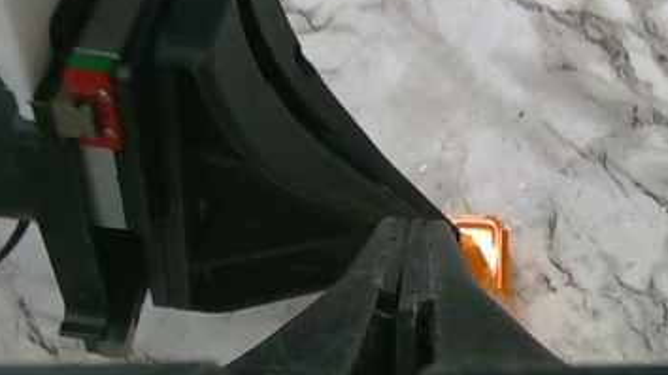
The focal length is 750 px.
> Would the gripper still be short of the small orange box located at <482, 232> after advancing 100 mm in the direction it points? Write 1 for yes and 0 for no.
0
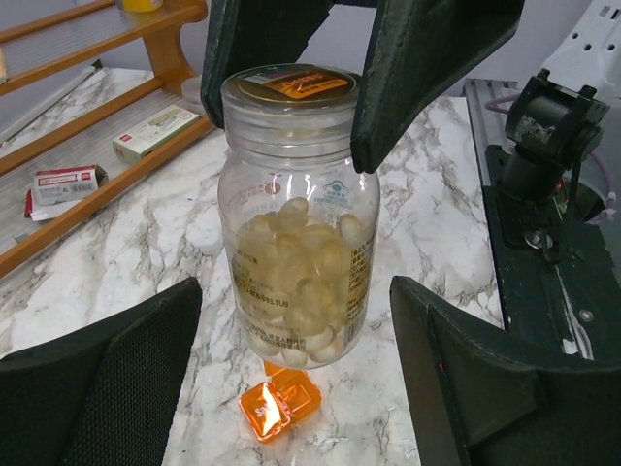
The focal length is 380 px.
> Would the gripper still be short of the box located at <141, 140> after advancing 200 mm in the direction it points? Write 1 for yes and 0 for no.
1
